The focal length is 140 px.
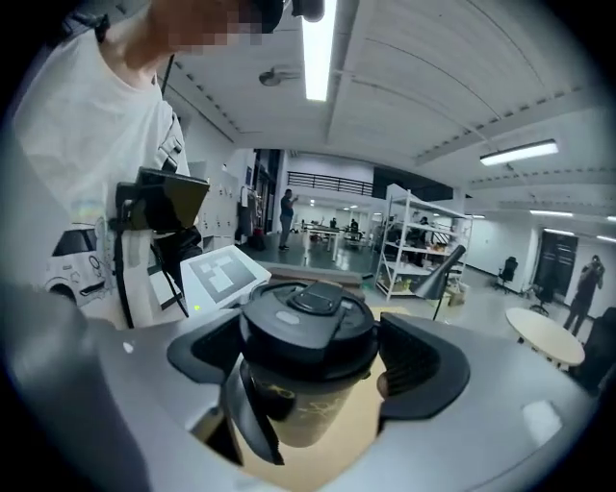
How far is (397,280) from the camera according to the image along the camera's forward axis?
2.301 m

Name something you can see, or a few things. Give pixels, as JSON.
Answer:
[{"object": "black lid", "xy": [309, 323]}]

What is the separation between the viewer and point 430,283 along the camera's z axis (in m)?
0.472

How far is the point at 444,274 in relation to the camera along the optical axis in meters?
0.460

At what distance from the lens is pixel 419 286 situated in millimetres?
490
